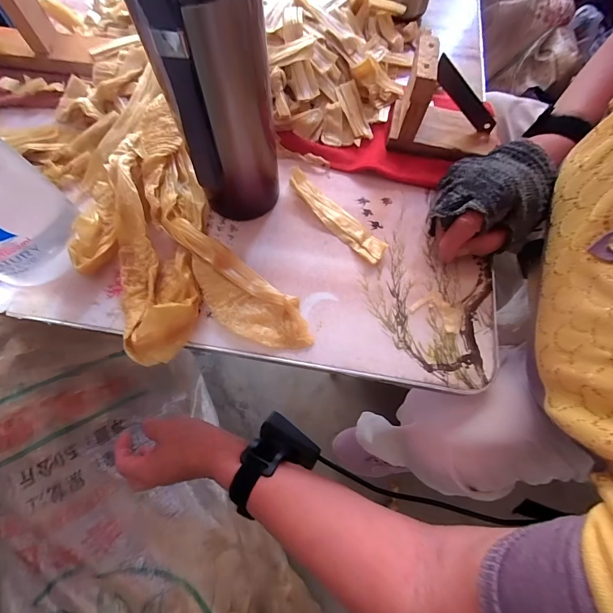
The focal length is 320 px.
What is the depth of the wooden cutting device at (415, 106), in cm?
31.2
